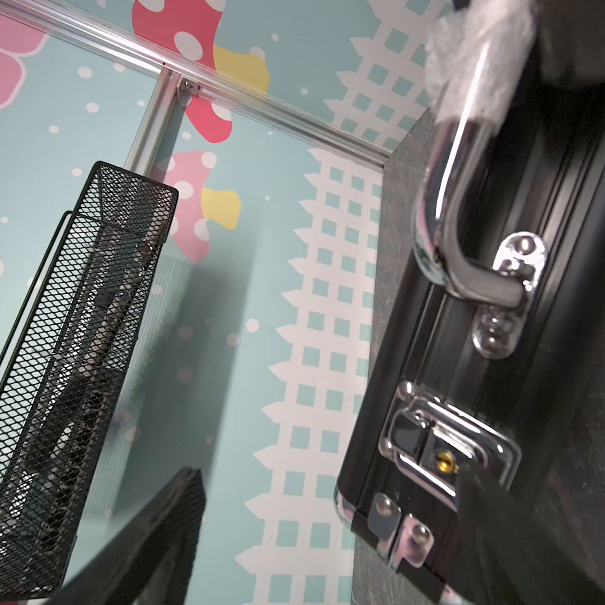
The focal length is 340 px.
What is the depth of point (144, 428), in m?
0.465
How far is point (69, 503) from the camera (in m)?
0.281
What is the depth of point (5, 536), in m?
0.262
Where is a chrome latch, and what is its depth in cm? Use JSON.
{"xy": [433, 437], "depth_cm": 11.1}
